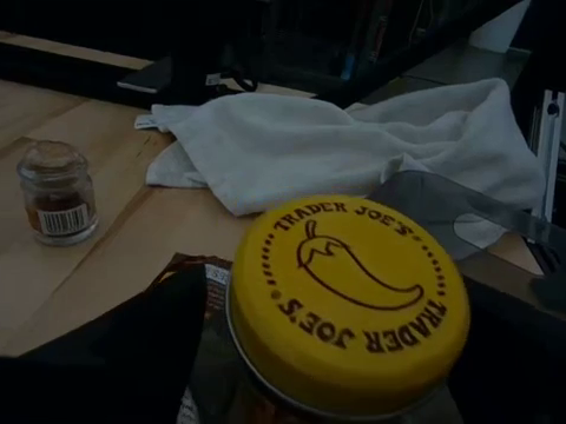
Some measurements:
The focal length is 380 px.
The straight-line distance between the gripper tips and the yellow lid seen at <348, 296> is four centimetres.
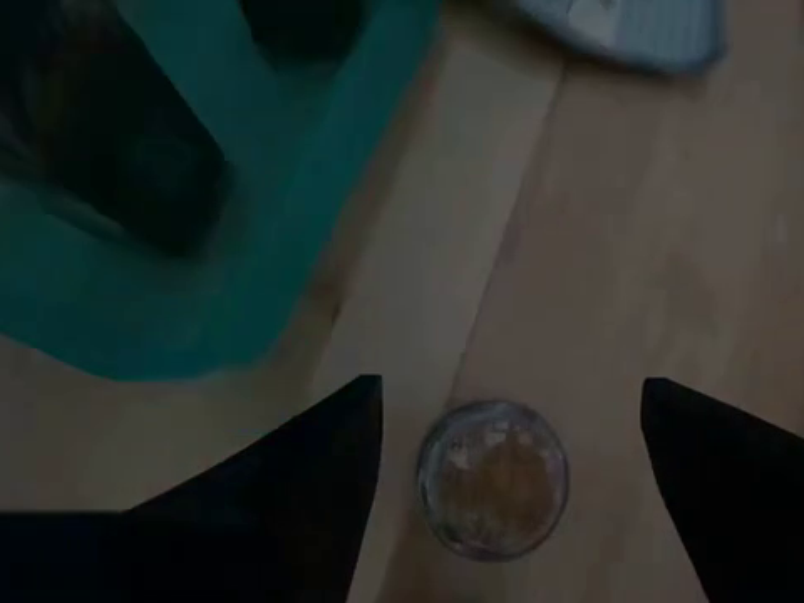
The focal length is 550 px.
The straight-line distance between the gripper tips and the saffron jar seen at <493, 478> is three centimetres.
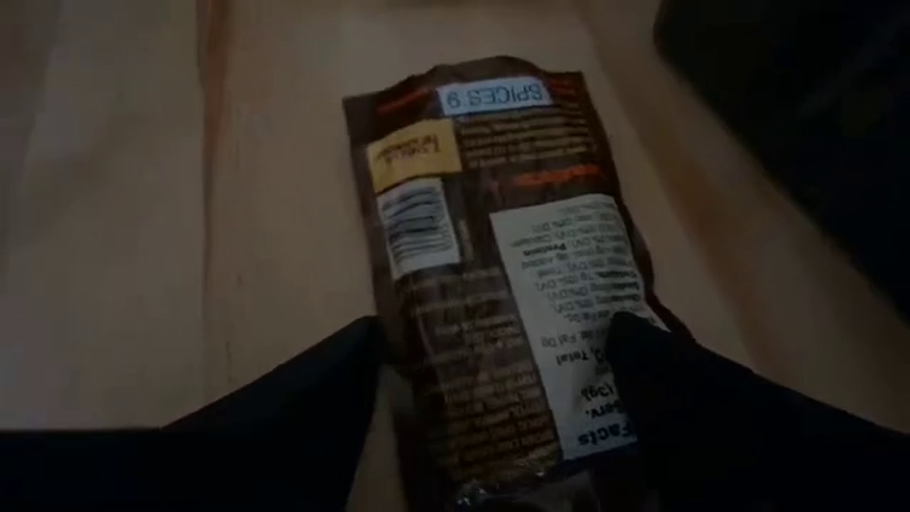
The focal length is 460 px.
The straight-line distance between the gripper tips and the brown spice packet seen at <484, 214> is three centimetres.
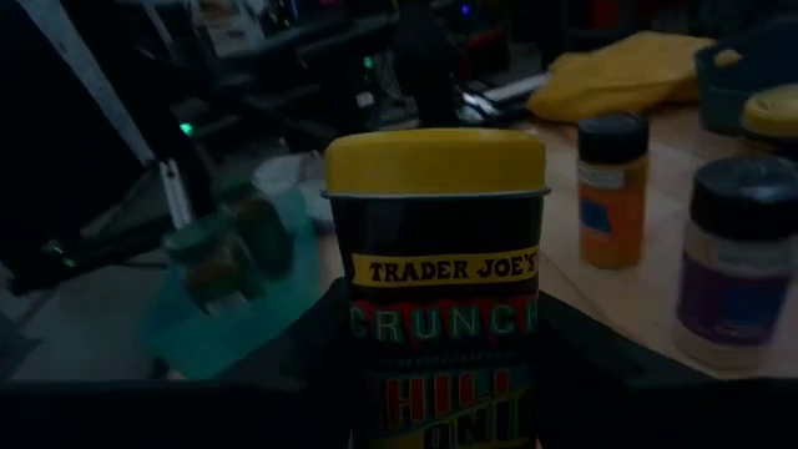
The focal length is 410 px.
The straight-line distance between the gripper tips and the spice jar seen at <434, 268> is four centimetres.
